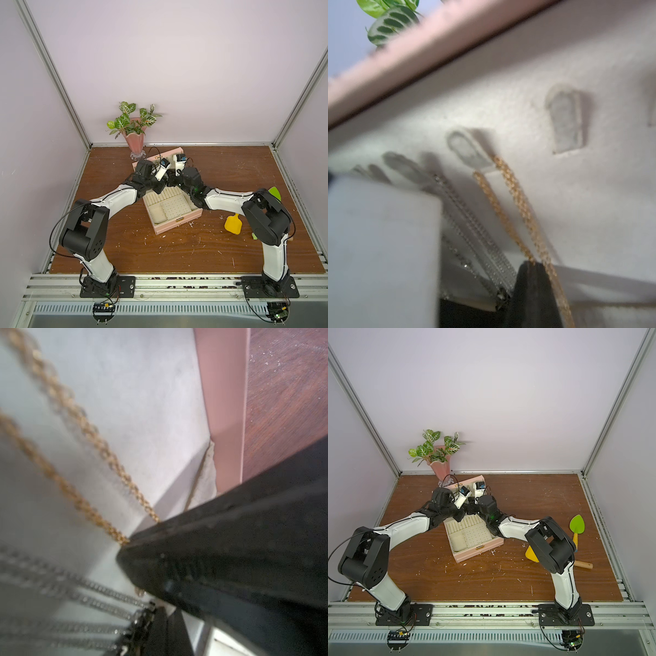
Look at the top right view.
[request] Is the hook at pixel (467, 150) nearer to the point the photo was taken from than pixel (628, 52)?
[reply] No
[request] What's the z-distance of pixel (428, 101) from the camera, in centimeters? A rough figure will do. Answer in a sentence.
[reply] The range from the camera to pixel (428, 101) is 6 centimeters.
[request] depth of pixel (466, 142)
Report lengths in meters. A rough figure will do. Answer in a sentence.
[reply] Pixel (466, 142) appears at a camera distance of 0.06 meters.
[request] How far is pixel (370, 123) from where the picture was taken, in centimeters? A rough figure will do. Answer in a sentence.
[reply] Pixel (370, 123) is at a depth of 7 centimeters.
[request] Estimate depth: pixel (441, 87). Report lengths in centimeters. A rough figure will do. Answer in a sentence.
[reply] Relative to the camera, pixel (441, 87) sits at a depth of 5 centimeters.
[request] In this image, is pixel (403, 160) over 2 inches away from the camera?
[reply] Yes
